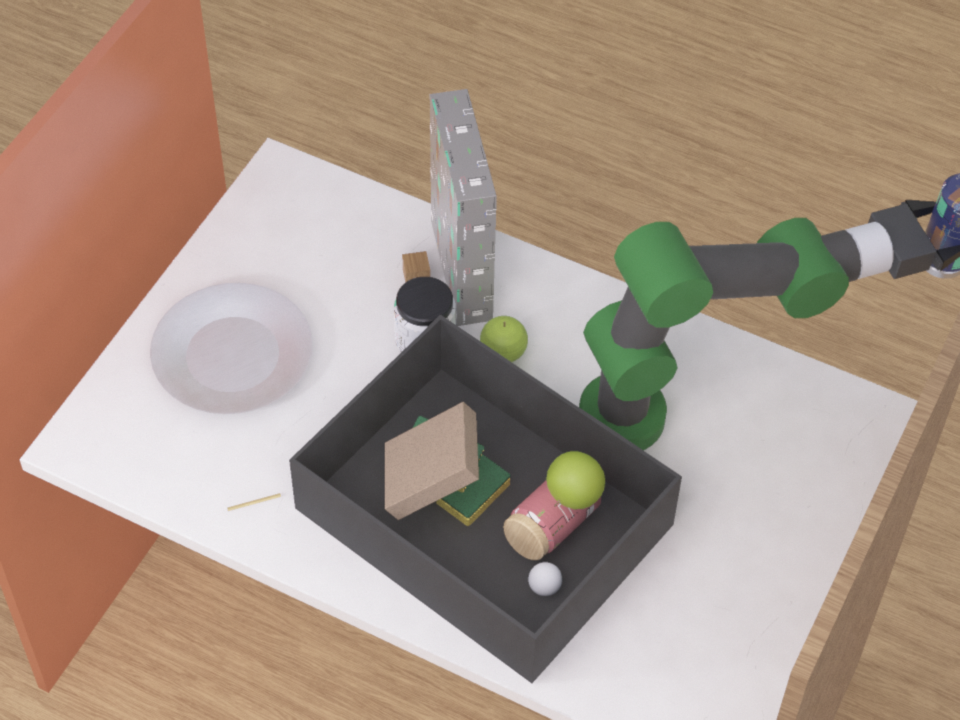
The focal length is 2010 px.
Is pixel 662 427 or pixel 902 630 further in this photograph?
pixel 902 630

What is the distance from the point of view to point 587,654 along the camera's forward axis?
2.535 m

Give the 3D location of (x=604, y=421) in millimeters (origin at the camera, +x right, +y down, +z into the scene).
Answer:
(167, 83, 2698)

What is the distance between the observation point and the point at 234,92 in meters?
4.141

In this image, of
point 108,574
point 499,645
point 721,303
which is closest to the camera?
point 499,645

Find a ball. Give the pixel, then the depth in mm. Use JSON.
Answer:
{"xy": [545, 579], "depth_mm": 2548}

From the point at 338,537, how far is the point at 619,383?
0.418 meters

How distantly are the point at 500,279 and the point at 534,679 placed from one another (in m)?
0.636

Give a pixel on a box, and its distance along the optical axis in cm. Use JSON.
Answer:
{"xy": [462, 205], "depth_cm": 261.6}

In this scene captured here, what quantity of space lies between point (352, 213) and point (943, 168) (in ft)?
5.173

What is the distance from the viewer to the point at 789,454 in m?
2.713

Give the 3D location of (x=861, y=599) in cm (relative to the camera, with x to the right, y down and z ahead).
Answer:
(48.1, 30.2, 253.5)

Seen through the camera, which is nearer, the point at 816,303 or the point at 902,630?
the point at 816,303

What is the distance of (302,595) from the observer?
2.591m

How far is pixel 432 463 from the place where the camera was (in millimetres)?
2515

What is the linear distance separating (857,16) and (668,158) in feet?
1.930

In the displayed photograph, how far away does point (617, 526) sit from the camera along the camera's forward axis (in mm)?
2640

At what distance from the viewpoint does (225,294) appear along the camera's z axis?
9.314 feet

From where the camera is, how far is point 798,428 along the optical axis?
2.737 m
